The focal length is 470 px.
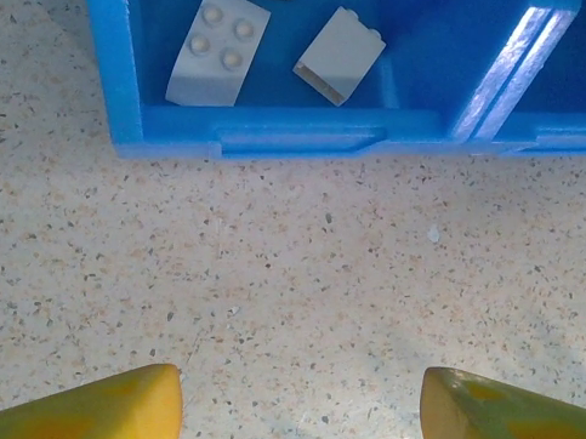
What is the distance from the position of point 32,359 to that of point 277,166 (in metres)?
0.15

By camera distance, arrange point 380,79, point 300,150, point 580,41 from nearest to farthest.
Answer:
point 300,150
point 380,79
point 580,41

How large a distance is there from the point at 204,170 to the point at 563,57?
0.779ft

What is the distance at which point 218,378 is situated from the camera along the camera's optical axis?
0.765 feet

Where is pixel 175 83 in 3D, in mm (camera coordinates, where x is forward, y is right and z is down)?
(220, -55, -64)

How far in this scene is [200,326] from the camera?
0.764 feet

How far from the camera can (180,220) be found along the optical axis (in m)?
0.23

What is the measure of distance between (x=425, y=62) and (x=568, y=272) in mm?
165

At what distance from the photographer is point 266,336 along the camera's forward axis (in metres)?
0.24

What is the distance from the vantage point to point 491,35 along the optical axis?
0.18 m

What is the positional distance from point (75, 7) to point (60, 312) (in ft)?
0.48

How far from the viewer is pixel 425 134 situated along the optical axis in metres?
0.21

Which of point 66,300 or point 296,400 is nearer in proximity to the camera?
point 66,300

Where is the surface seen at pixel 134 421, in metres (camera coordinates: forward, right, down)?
(0.069, -0.023, 0.030)

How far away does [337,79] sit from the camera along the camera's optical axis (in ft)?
0.79

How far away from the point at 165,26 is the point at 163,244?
10.9 cm

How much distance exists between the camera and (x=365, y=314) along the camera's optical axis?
0.26m

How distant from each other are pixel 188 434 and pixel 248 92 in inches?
6.79

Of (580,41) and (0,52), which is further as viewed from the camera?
(580,41)

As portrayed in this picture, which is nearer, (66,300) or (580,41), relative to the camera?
(66,300)

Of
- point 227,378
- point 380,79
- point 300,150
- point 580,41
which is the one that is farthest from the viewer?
point 580,41

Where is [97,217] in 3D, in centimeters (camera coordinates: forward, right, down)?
(22.4, -9.3, -0.1)

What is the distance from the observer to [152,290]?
228 mm
